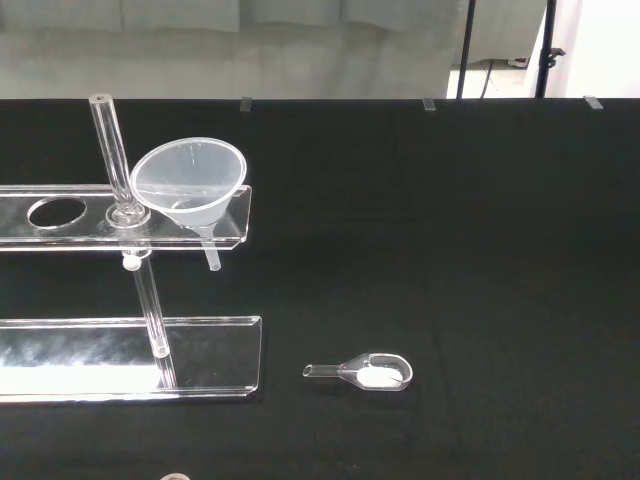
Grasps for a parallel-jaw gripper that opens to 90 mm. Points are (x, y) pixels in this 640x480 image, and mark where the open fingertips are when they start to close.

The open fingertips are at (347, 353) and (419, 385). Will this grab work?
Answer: Yes

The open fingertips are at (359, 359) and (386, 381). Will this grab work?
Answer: No

